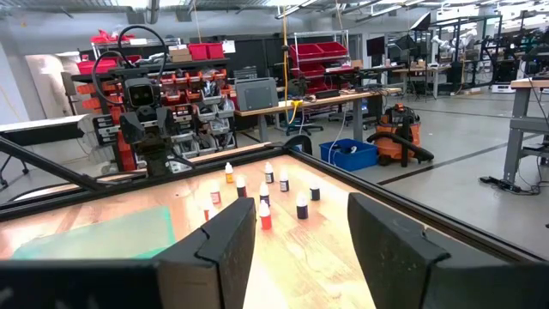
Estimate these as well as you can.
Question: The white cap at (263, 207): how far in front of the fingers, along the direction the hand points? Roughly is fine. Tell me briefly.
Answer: Around 30 centimeters to go.

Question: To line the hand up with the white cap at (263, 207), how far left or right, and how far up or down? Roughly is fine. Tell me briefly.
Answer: The offset is 3 centimeters to the left and 18 centimeters down.

